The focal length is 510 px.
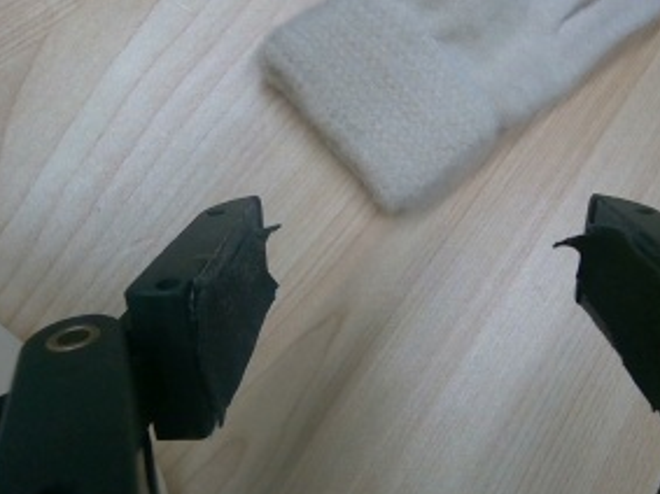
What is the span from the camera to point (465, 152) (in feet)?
0.554

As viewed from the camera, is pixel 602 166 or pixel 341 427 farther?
pixel 602 166

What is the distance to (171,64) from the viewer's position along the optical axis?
0.181 meters

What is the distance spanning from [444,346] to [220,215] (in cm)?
9.8

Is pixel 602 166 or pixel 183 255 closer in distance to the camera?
pixel 183 255

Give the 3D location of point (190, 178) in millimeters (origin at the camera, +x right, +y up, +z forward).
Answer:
(-45, 23, 173)

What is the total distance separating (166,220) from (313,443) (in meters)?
0.084

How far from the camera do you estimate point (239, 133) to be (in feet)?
0.582

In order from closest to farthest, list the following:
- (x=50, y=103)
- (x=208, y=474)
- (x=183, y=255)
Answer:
(x=183, y=255) < (x=208, y=474) < (x=50, y=103)

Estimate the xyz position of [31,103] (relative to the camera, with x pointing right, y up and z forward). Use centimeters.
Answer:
(-9.5, 4.6, 17.4)

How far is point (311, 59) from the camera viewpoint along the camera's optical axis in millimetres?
168

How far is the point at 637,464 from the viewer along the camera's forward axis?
16.4 cm

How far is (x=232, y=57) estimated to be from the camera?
183mm

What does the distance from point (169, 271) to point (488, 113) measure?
130 mm

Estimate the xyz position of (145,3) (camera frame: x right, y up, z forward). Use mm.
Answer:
(-64, 86, 185)

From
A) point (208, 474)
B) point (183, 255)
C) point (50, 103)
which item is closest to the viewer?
point (183, 255)

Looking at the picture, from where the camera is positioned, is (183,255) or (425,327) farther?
(425,327)

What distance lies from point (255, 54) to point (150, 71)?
0.036 m

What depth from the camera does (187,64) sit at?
18.2cm

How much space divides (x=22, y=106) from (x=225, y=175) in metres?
0.067

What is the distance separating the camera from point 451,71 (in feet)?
0.560

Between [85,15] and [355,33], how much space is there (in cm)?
9.3

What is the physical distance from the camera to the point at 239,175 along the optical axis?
174 mm
